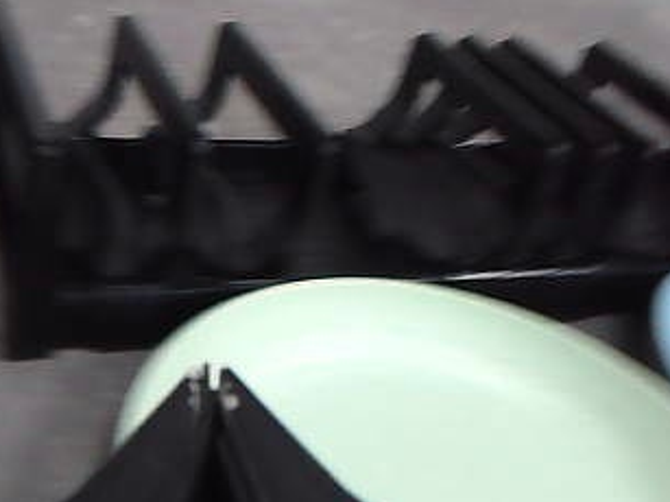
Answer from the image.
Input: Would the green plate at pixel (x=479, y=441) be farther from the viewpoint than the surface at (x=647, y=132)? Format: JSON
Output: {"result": false}
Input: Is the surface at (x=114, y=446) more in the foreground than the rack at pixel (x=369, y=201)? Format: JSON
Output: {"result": true}
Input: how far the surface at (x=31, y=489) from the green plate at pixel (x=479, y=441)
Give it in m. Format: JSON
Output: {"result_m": 0.150}
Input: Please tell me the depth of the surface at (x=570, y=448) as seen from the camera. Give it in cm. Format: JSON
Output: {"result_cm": 35.0}
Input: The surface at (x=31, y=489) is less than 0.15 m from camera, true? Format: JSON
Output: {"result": false}
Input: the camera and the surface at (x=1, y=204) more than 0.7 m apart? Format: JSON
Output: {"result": false}
